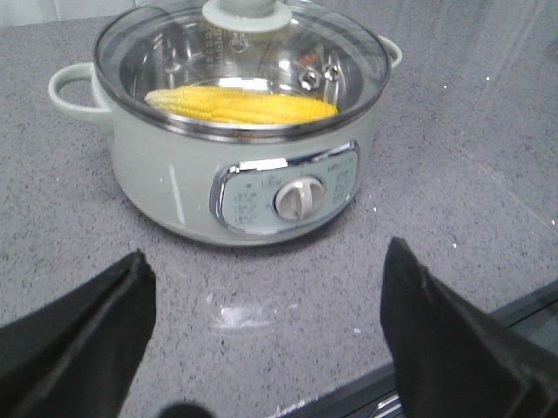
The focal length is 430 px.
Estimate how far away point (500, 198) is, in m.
0.451
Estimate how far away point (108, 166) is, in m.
0.443
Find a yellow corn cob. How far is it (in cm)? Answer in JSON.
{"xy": [214, 104], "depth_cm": 37.6}
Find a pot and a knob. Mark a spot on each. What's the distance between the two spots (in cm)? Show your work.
Pot: pixel (225, 183), depth ≈ 29.6 cm
Knob: pixel (299, 199), depth ≈ 30.3 cm
Offset in the image plane ≈ 5.3 cm
Depth offset = 30.3 − 29.6 = 0.7 cm
Straight-line distance = √(offset in the image plane² + depth offset²) = √(5.3² + 0.7²) = 5.3 cm
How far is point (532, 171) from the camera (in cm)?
48.6
